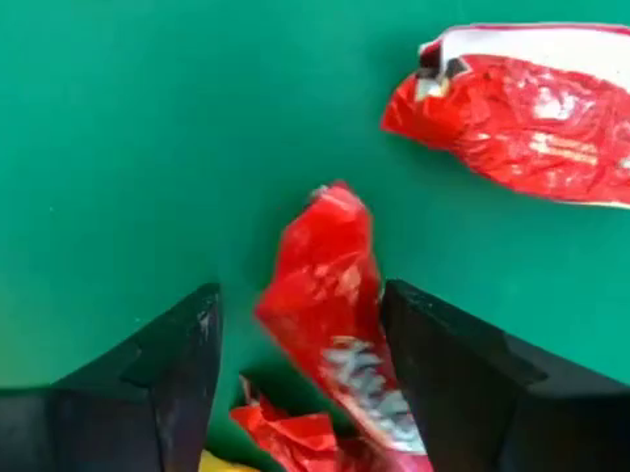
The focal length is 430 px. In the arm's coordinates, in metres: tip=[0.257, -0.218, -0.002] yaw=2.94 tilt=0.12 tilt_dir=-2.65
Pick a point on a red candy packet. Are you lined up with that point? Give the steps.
Red candy packet: at (336, 315)
Where the gripper would land: (300, 306)
Error right in the picture ≈ 0.006 m
Error up in the picture ≈ 0.003 m
Picture right, in the arm's axes = (cos(yaw), sin(yaw)) = (cos(2.94), sin(2.94)) = (-0.980, 0.200)
Picture up, in the arm's axes = (-sin(yaw), cos(yaw)) = (-0.200, -0.980)
Move = error right × picture right + error up × picture up = 0.006 × (-0.980, 0.200) + 0.003 × (-0.200, -0.980) = (-0.006, -0.002) m
New position = tip + move = (0.257, -0.218) + (-0.006, -0.002) = (0.251, -0.220) m
Distance to move = √((-0.006)² + (-0.002)²) = 0.006 m
Lined up (within 0.02 m)? 0.006 < 0.02, so yes
